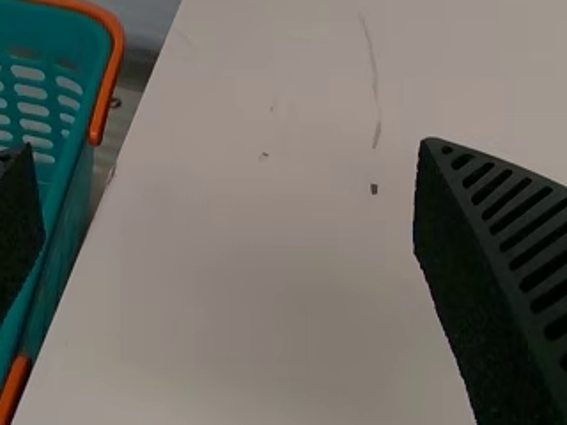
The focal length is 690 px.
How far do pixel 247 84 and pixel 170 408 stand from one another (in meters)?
0.179

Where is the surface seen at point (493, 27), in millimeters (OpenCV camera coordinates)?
(135, -119, 438)

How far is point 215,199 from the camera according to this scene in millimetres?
338

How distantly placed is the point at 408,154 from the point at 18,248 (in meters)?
0.274

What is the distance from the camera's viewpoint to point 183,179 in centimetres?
34.1

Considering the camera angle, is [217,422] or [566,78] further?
[566,78]

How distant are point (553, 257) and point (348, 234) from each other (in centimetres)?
24.3

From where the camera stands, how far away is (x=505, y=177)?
0.370 feet

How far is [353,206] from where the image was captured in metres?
0.349

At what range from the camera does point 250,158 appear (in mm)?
354

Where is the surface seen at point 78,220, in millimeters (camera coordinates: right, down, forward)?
(-116, 4, 392)

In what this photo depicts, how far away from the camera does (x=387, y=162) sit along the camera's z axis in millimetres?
367

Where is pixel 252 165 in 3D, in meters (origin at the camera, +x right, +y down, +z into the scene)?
(-0.016, -0.024, 0.352)

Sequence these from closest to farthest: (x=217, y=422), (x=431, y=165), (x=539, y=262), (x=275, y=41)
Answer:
(x=539, y=262)
(x=431, y=165)
(x=217, y=422)
(x=275, y=41)

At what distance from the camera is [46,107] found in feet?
1.709

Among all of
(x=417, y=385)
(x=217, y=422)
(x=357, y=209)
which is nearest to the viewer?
(x=217, y=422)

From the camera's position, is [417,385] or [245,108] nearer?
[417,385]

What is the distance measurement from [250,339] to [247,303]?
16 millimetres

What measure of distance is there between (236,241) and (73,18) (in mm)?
220

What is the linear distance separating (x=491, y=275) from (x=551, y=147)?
1.056ft

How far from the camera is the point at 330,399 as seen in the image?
297mm

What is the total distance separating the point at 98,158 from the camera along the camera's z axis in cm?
44.1

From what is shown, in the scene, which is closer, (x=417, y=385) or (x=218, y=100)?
(x=417, y=385)
